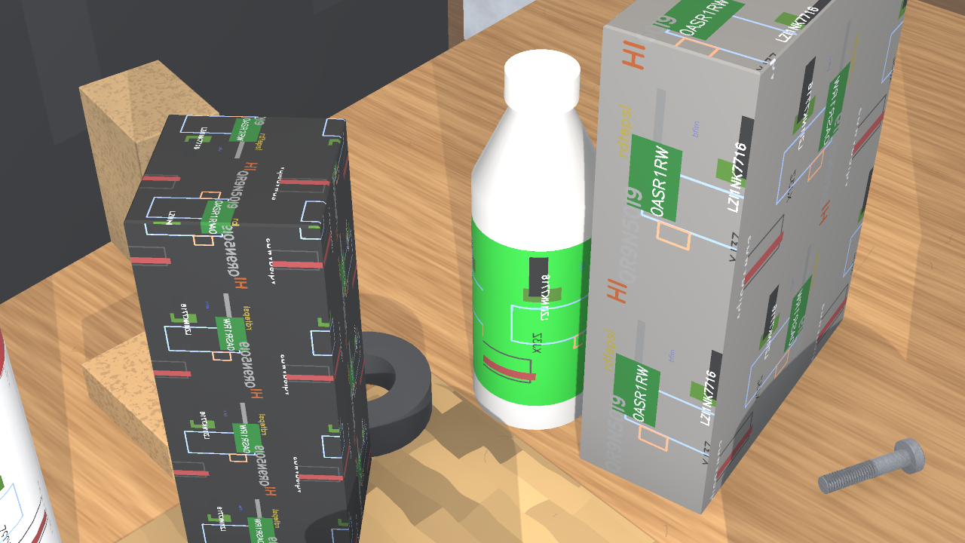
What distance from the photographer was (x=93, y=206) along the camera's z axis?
3.501 ft

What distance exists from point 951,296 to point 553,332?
0.764ft

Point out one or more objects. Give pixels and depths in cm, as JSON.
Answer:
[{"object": "box", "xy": [255, 326], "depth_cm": 49.1}]

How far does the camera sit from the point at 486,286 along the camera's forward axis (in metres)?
0.603

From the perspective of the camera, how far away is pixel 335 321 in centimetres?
50.2

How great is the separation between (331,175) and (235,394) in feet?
0.295

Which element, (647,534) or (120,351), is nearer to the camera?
(647,534)

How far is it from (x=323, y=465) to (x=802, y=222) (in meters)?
0.215

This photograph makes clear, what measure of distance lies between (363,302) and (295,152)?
0.224m

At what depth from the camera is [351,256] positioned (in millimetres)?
541

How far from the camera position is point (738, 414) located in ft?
1.950

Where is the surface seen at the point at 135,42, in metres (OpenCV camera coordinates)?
(-0.253, -0.167, 1.033)

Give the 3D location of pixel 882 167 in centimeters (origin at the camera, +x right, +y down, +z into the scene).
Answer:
(22.7, -5.9, 80.5)

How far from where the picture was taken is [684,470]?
1.939ft

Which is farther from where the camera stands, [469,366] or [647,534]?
[469,366]

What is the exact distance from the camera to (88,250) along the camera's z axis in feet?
3.550

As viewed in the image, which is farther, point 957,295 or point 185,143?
point 957,295

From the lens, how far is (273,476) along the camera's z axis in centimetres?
53.8
